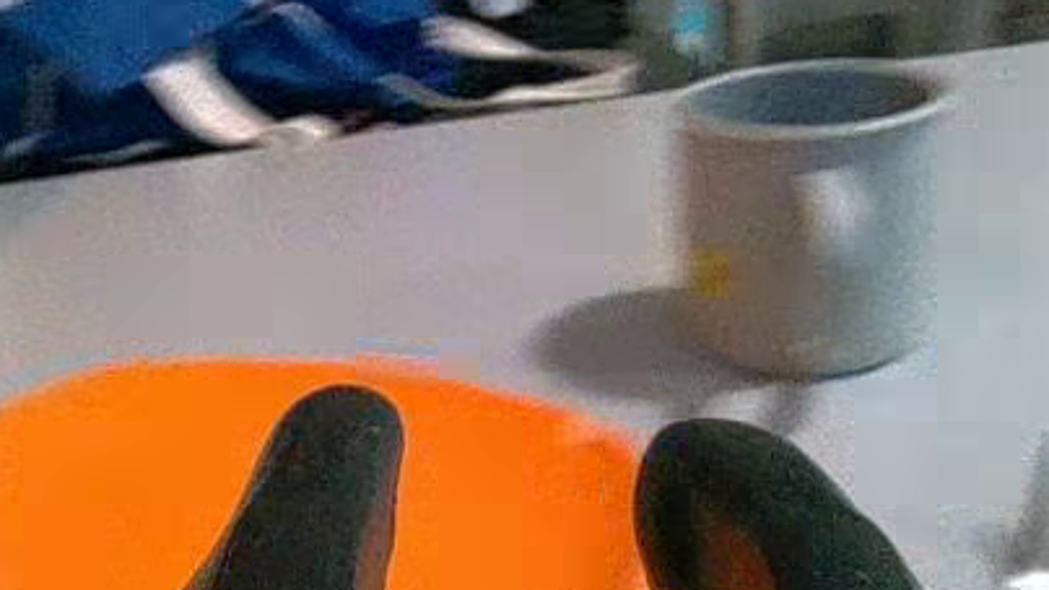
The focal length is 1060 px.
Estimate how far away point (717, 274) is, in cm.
31.7
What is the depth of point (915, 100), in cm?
30.9
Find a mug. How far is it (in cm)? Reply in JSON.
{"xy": [806, 157], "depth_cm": 28.1}
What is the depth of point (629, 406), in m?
0.321
